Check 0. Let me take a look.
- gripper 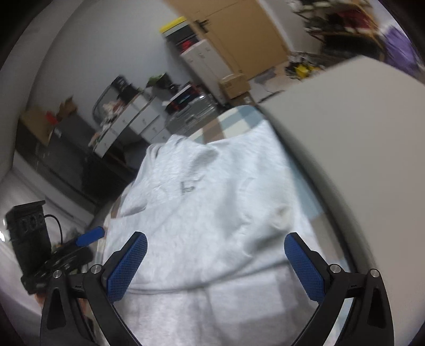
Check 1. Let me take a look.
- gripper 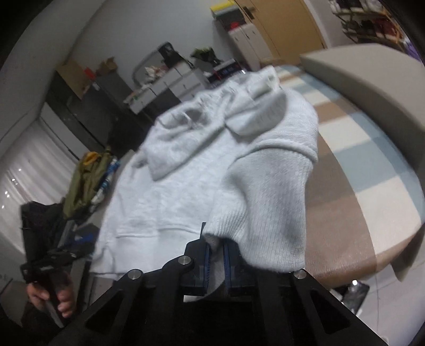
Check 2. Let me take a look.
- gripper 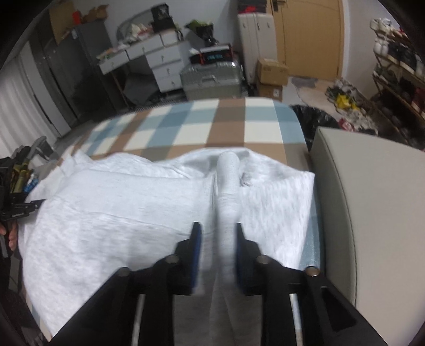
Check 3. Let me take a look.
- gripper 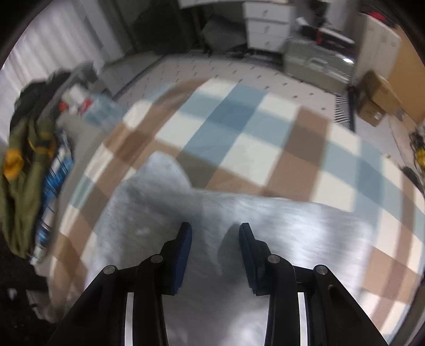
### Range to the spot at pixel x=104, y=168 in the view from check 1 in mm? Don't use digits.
Four hundred fifty-eight millimetres.

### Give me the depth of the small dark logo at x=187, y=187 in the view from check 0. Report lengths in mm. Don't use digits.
Three hundred fifty-nine millimetres.

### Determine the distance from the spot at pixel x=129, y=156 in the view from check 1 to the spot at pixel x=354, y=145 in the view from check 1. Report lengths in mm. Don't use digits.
Six hundred fifty-six millimetres.

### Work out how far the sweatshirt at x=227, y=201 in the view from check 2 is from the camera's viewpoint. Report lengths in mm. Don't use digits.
One hundred forty-one millimetres.

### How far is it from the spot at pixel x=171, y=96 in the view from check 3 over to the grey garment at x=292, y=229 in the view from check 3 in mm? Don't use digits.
Three hundred seventeen millimetres.

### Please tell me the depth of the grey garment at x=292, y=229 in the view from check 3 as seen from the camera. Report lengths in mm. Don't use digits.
One hundred fourteen millimetres.

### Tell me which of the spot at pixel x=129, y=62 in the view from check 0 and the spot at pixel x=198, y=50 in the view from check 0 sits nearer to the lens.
The spot at pixel x=198, y=50 in the view from check 0.

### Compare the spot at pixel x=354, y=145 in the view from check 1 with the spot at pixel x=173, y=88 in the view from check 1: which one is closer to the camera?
The spot at pixel x=354, y=145 in the view from check 1.

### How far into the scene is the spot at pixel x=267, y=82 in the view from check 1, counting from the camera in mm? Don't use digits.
Three hundred three millimetres.

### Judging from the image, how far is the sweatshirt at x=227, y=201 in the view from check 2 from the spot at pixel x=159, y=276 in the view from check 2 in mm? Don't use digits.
Eighty-eight millimetres.

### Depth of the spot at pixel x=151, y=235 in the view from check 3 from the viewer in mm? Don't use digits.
One hundred thirty-one millimetres.

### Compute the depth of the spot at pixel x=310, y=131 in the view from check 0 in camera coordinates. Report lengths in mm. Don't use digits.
Two hundred nineteen millimetres.

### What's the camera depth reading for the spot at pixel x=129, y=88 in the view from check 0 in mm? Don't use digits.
One thousand two hundred seventy-two millimetres.

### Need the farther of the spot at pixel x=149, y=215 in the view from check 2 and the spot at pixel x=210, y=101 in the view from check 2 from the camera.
The spot at pixel x=210, y=101 in the view from check 2.

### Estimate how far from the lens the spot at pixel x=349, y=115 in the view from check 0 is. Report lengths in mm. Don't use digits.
One hundred eighty millimetres.

